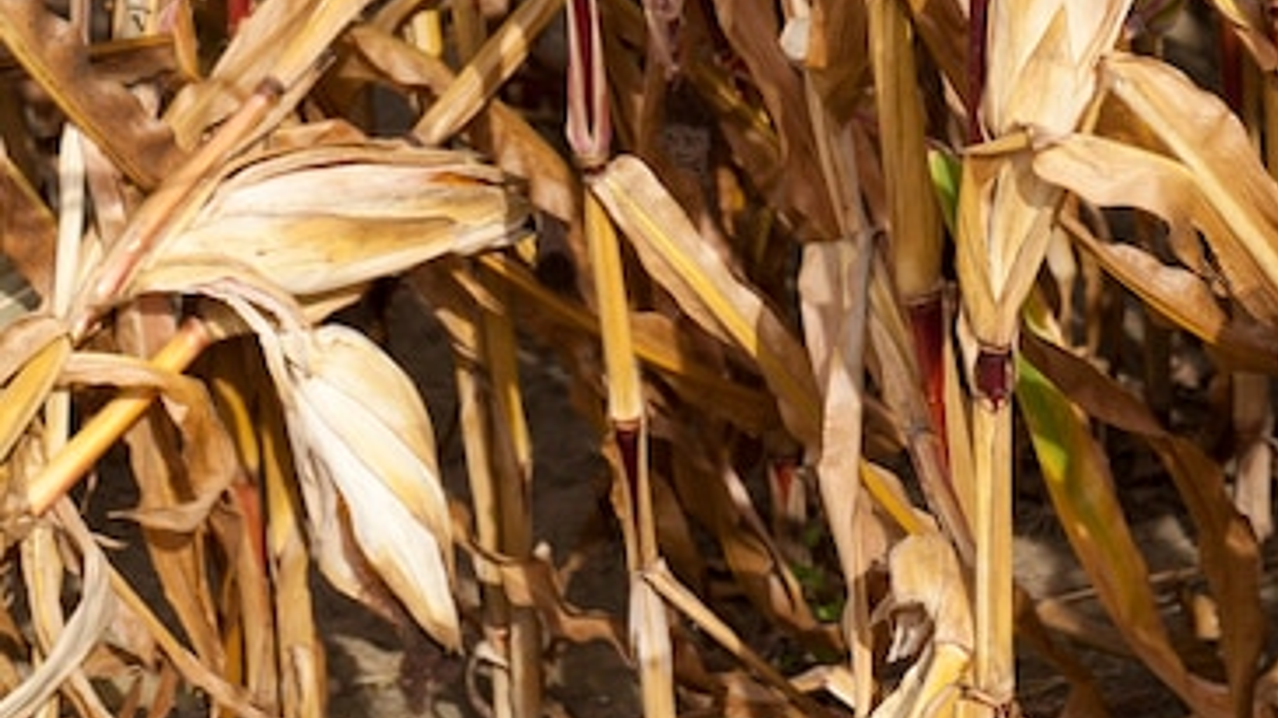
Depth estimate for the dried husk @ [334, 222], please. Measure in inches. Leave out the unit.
92.1
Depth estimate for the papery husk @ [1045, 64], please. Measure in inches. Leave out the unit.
81.0
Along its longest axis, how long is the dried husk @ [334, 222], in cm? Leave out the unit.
18.2
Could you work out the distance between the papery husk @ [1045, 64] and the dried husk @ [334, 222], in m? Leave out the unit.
0.453
